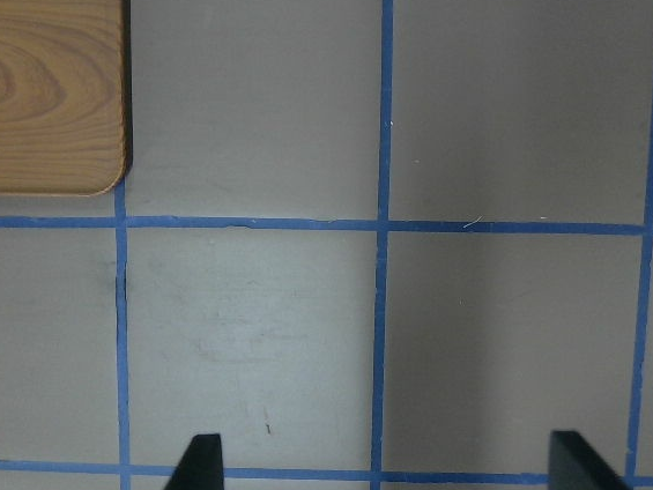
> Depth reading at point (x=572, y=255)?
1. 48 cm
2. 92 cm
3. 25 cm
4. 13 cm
1.
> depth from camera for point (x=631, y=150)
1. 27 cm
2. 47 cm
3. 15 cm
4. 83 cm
2.
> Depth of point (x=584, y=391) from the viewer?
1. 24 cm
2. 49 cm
2.
